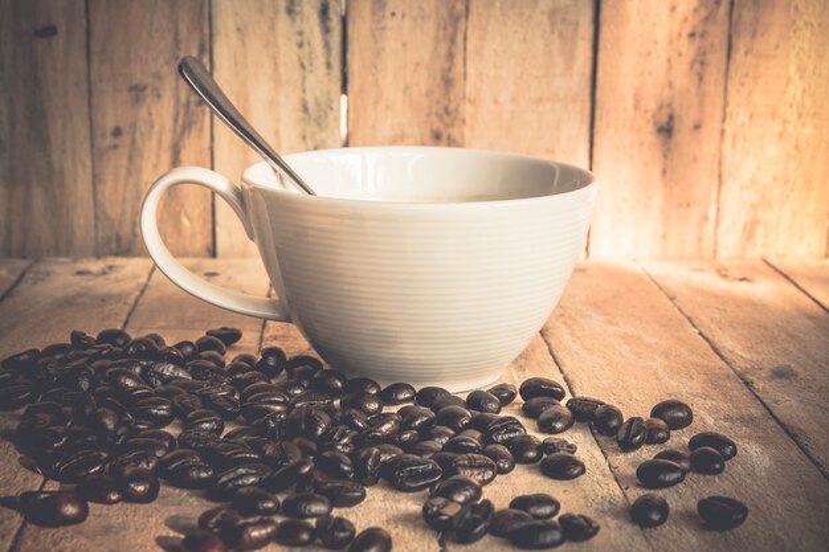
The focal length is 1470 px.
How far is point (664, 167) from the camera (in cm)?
55.4
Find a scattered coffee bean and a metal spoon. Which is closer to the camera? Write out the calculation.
Scattered coffee bean: pixel (722, 512), depth: about 33.7 cm
Metal spoon: pixel (235, 117), depth: about 40.9 cm
Compare the depths: 33.7 < 40.9
Closer to the camera: scattered coffee bean
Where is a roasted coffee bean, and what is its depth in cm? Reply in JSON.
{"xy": [53, 508], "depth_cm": 33.5}
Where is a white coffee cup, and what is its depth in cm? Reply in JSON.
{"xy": [403, 254], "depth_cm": 37.8}
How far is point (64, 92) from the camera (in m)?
0.532
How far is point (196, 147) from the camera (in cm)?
54.2
